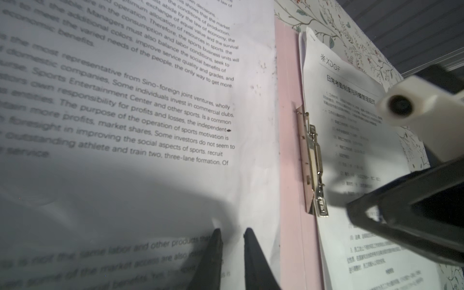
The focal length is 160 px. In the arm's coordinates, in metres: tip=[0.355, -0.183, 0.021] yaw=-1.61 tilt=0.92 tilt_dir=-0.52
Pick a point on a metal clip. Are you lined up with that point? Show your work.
Metal clip: at (312, 163)
Going straight down, the gripper lands at: (225, 237)
Gap right in the image ≈ 0.085 m
Gap up in the image ≈ 0.049 m
Image right, in the arm's axes = (cos(yaw), sin(yaw)) = (cos(-1.61), sin(-1.61)) = (-0.039, -0.999)
Image up, in the arm's axes = (-sin(yaw), cos(yaw)) = (0.999, -0.039)
Move = gap right × image right + gap up × image up = 0.085 × (-0.039, -0.999) + 0.049 × (0.999, -0.039) = (0.046, -0.087) m
New position = tip + move = (0.355, -0.183) + (0.046, -0.087) = (0.401, -0.270) m
Length of the move = √(0.046² + (-0.087)²) = 0.098 m
Lined up (within 0.02 m)? 0.098 ≥ 0.02, so no
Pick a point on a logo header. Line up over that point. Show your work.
Logo header: at (330, 63)
Going straight down, the gripper lands at: (225, 237)
Gap right in the image ≈ 0.164 m
Gap up in the image ≈ 0.195 m
Image right, in the arm's axes = (cos(yaw), sin(yaw)) = (cos(-1.61), sin(-1.61)) = (-0.039, -0.999)
Image up, in the arm's axes = (-sin(yaw), cos(yaw)) = (0.999, -0.039)
Move = gap right × image right + gap up × image up = 0.164 × (-0.039, -0.999) + 0.195 × (0.999, -0.039) = (0.188, -0.171) m
New position = tip + move = (0.355, -0.183) + (0.188, -0.171) = (0.543, -0.354) m
Length of the move = √(0.188² + (-0.171)²) = 0.254 m
Lined up before moving (within 0.02 m)? 0.254 ≥ 0.02, so no
